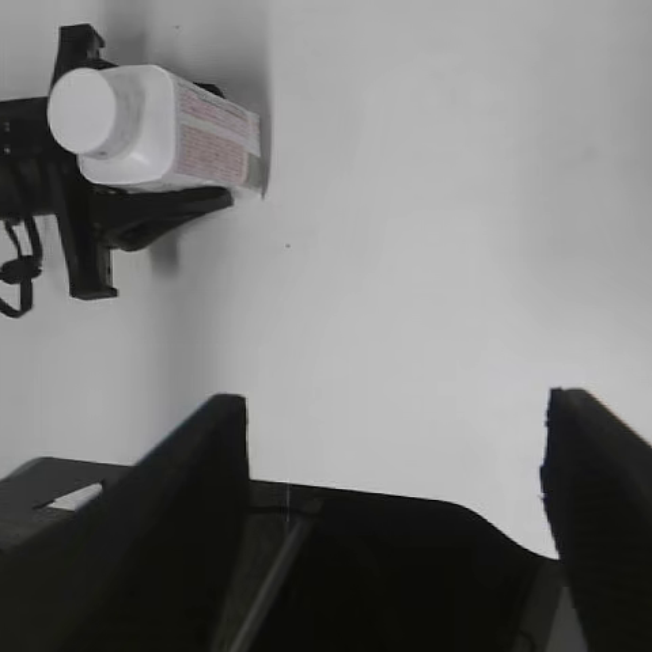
In the pointing direction, the distance still to close between the jaws and the bottle is 230 mm.
Horizontally, the bottle is offset from the gripper to the left.
